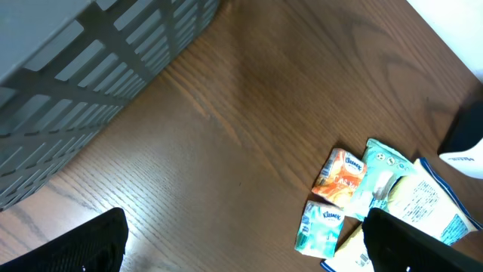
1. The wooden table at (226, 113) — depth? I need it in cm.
About 34.1 centimeters.
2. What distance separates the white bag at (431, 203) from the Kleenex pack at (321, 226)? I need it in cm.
~16.8 centimeters
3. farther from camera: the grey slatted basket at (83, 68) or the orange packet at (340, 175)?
The orange packet is the farther one.
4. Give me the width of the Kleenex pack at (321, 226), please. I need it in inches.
Approximately 2.2 inches.
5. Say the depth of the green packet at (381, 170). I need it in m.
Somewhere near 0.355 meters.
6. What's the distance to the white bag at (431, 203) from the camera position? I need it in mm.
352 millimeters from the camera.
